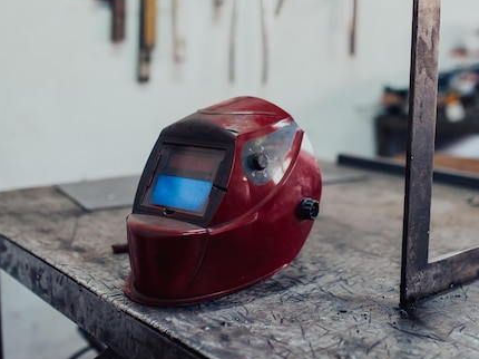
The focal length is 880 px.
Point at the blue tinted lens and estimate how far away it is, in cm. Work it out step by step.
Pixel: (181, 193)
Edges: (152, 191), (208, 195)
Size in the image = sqrt((208 - 152)^2 + (195 - 191)^2) = 56 px
Physical size: about 7.5 cm
Depth = focal length * physical size / size in the image = 880 * 7.5 / 56 = 117.9 cm
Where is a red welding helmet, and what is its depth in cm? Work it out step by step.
Pixel: (221, 204)
Edges: (140, 300), (290, 117)
Size in the image = sqrt((290 - 140)^2 + (300 - 117)^2) = 237 px
Physical size: about 31.2 cm
Depth = focal length * physical size / size in the image = 880 * 31.2 / 237 = 115.8 cm
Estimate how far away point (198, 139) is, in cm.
118.3
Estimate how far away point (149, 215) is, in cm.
115.1
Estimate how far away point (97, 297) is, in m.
1.163
